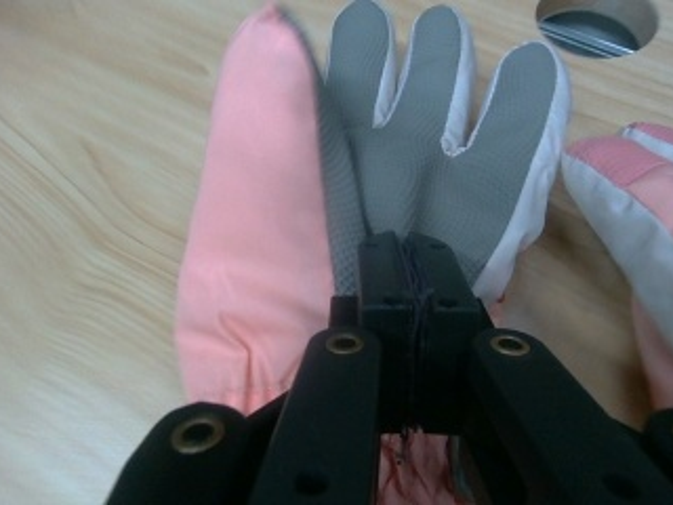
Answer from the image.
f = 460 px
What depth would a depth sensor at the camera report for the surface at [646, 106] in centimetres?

From the lens, the surface at [646, 106] is about 17.1 centimeters away.

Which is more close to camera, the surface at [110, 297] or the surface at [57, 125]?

Between the surface at [110, 297] and the surface at [57, 125], the one more in the foreground is the surface at [110, 297].

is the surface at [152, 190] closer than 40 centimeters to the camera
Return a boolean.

True

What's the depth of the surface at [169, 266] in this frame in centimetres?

The range from the camera to the surface at [169, 266] is 17.3 centimeters.

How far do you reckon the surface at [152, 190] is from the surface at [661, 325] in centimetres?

Between the surface at [152, 190] and the surface at [661, 325], the distance is 17.8 centimeters.

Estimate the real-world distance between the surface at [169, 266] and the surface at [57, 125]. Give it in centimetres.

Between the surface at [169, 266] and the surface at [57, 125], the distance is 9.8 centimeters.

